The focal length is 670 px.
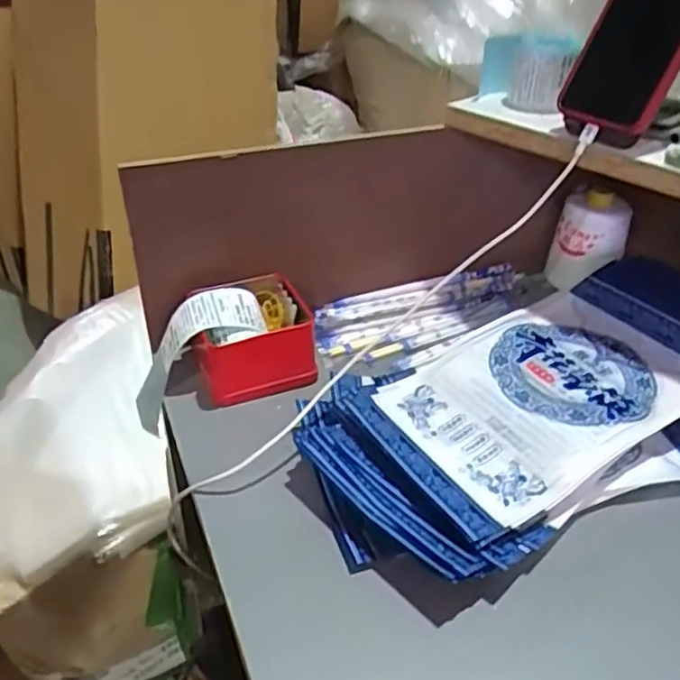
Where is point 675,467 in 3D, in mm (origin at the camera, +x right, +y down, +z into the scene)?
(249, 95, 500)

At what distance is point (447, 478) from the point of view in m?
0.470

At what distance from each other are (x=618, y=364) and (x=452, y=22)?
89.7 cm

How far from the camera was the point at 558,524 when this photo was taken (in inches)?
18.19

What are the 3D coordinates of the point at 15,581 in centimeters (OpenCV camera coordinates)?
(-35.8, 26.7, 74.4)

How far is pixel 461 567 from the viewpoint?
1.339 ft

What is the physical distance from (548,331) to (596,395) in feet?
0.279

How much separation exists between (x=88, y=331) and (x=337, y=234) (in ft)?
1.739

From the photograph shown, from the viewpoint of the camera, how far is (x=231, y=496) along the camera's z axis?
49.2 cm

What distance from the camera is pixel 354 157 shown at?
607 millimetres

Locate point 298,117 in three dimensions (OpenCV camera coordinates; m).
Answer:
(-0.092, -0.498, 1.508)

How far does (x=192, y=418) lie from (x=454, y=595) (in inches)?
10.58

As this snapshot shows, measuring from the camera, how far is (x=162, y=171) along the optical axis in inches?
22.06

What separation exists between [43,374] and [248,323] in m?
0.482

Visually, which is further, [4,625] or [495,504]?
[4,625]

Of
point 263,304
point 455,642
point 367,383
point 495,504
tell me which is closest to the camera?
point 455,642

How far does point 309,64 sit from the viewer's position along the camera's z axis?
146.5 centimetres

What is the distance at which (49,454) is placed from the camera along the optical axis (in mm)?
836

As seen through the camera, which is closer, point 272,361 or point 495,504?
point 495,504

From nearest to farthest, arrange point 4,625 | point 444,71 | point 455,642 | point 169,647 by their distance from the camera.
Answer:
1. point 455,642
2. point 4,625
3. point 169,647
4. point 444,71

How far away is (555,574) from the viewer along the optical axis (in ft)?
1.457

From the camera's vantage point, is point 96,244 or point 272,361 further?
point 96,244

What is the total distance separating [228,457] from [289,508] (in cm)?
6.0
